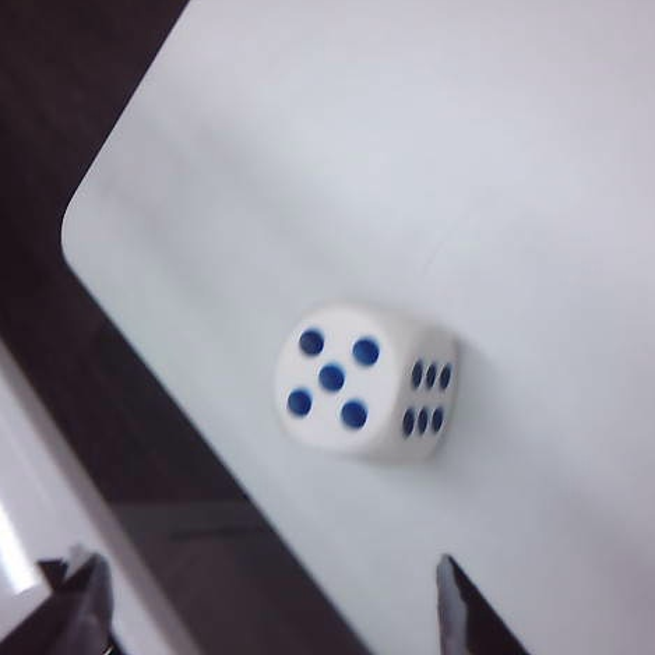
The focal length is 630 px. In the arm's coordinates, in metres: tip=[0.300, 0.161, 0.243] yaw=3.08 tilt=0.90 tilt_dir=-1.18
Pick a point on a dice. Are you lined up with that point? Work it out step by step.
Dice: pixel (366, 374)
Where the gripper would land if lowered straight down: (581, 501)
Offset right in the image ~ -0.080 m
Offset up in the image ~ 0.059 m
Image right, in the arm's axes = (cos(yaw), sin(yaw)) = (cos(3.08), sin(3.08)) = (-0.998, 0.062)
Image up, in the arm's axes = (-sin(yaw), cos(yaw)) = (-0.062, -0.998)
Move = offset right * image right + offset up * image up = -0.080 * (-0.998, 0.062) + 0.059 * (-0.062, -0.998) = (0.076, -0.064) m
Target = tip + move = (0.300, 0.161) + (0.076, -0.064) = (0.376, 0.097) m
Distance to move = sqrt(0.076**2 + (-0.064)**2) = 0.099 m
Lined up (within 0.02 m)? 0.099 >= 0.02, so no
